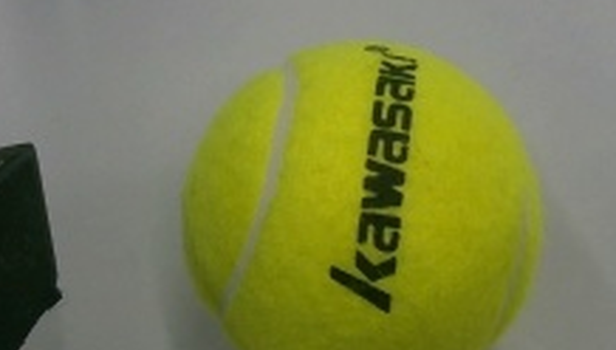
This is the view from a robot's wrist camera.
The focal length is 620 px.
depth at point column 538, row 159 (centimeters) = 16.5
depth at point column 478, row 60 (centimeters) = 18.1
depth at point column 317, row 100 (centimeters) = 9.6
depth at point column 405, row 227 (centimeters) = 8.8
